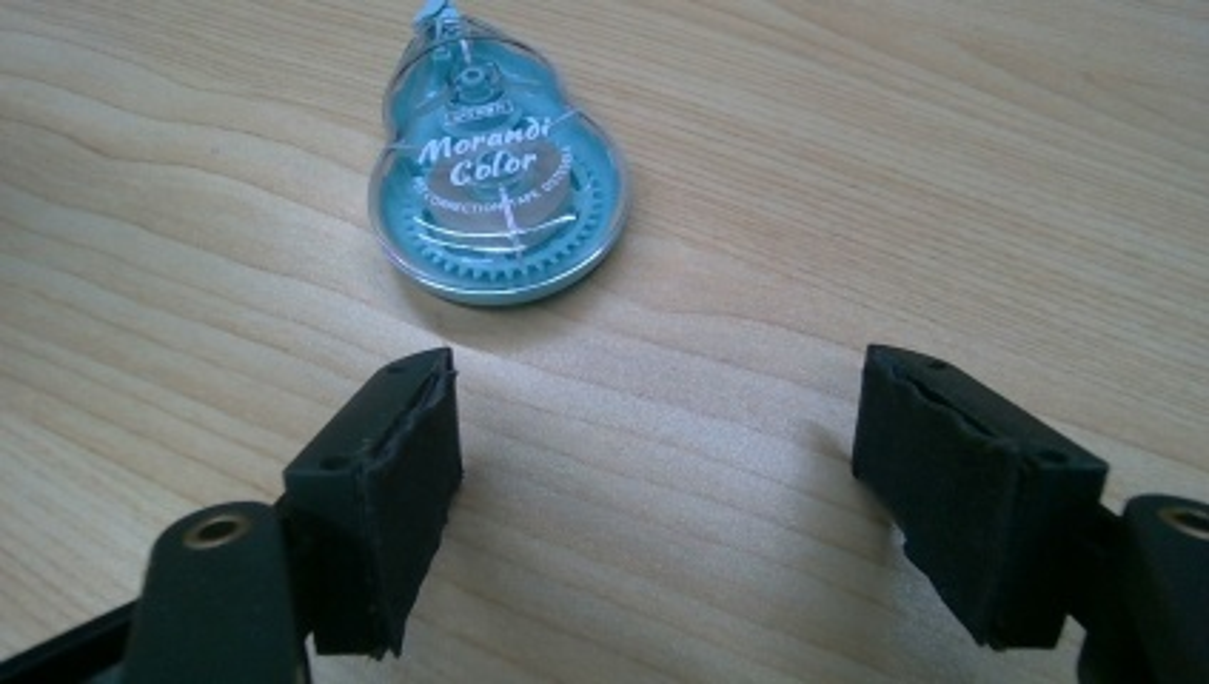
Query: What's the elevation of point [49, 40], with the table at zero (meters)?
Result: 0.000 m
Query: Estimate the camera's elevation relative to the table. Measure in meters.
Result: 0.104 m
